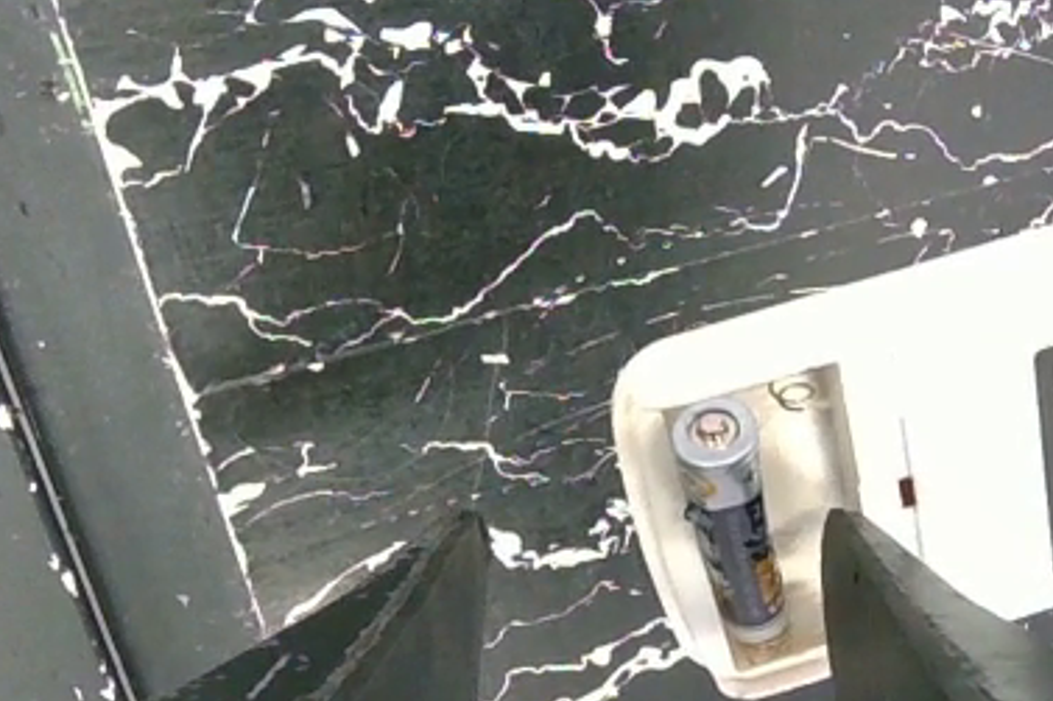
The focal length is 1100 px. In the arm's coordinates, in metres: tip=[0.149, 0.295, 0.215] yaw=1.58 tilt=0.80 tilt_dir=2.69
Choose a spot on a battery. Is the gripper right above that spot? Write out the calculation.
Battery: pixel (713, 437)
Spot straight below the gripper: (660, 536)
Error right in the picture ~ 0.001 m
Error up in the picture ~ 0.017 m
Picture right, in the arm's axes = (cos(yaw), sin(yaw)) = (cos(1.58), sin(1.58)) = (-0.009, 1.000)
Picture up, in the arm's axes = (-sin(yaw), cos(yaw)) = (-1.000, -0.009)
Move = error right * picture right + error up * picture up = 0.001 * (-0.009, 1.000) + 0.017 * (-1.000, -0.009) = (-0.017, 0.001) m
Target = tip + move = (0.149, 0.295) + (-0.017, 0.001) = (0.132, 0.296) m
Length of the move = sqrt((-0.017)**2 + 0.001**2) = 0.017 m
Lined up (within 0.02 m)? 0.017 < 0.02, so yes
